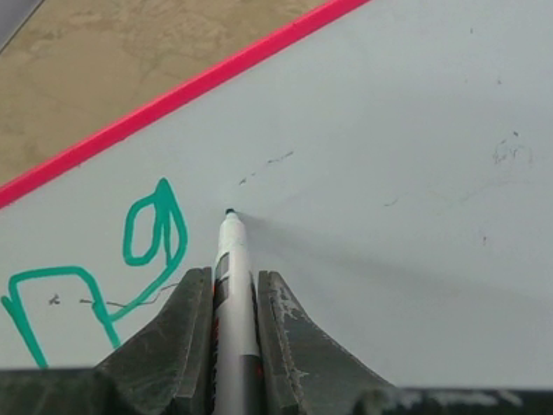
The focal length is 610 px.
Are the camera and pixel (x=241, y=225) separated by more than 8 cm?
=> Yes.
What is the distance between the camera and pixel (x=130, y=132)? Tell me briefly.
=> Estimated at 17.1 cm.
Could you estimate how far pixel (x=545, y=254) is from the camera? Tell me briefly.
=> 18.4 cm, roughly.
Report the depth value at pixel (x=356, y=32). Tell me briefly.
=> 17.0 cm or so.
